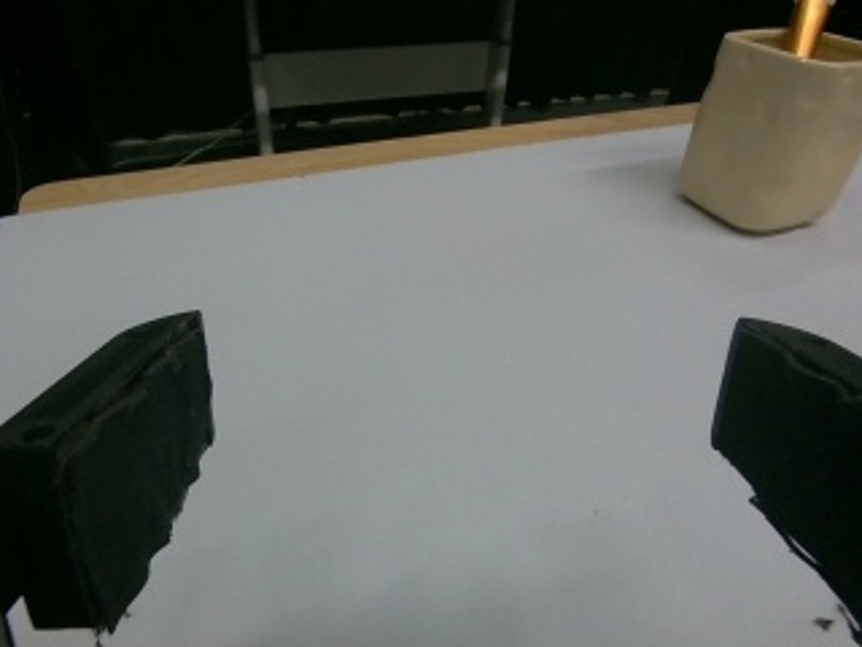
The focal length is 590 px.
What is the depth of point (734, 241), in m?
0.381
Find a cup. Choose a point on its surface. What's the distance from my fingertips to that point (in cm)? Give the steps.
Where the fingertips would meet: at (462, 357), depth: about 11.2 cm
Cup: at (790, 128), depth: about 34.0 cm
Ahead = object depth - fingertip depth = 34.0 - 11.2 = 22.8 cm
Right of the fingertips: about 21.5 cm
Down from the fingertips: about -12.1 cm
Total distance = sqrt(ahead^2 + right^2 + down^2) = sqrt(22.8^2 + 21.5^2 + (-12.1)^2) = 33.6 cm
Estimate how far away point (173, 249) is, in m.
0.340
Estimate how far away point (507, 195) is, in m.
0.420
